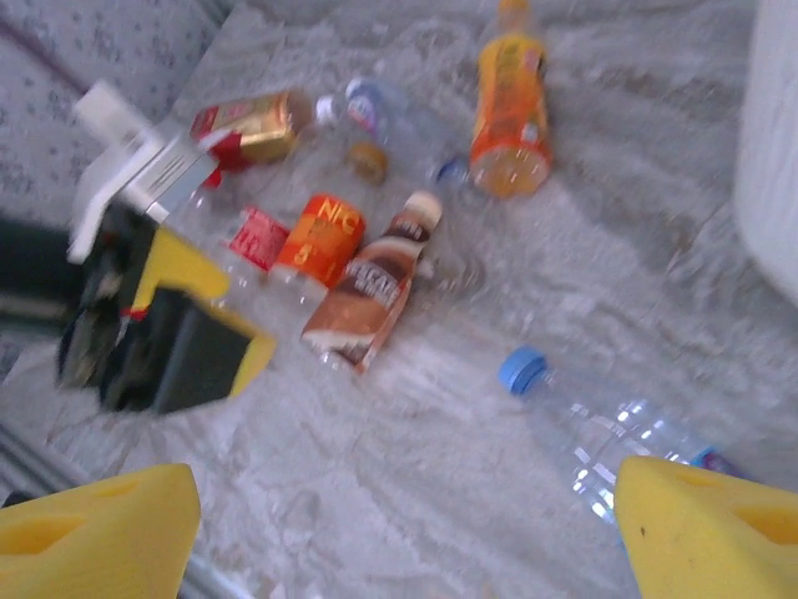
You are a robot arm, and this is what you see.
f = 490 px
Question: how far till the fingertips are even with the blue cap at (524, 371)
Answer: Estimated 18.7 centimetres.

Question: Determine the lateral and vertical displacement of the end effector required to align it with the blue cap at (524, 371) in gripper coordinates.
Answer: The in-plane displacement from the gripper axis to the blue cap at (524, 371) amounts to 7.7 centimetres right and 9.9 centimetres down.

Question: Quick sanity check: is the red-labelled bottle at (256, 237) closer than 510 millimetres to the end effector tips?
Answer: yep

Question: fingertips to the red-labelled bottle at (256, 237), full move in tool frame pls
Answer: Shift 13.3 centimetres left, 6.7 centimetres down and 36.1 centimetres forward.

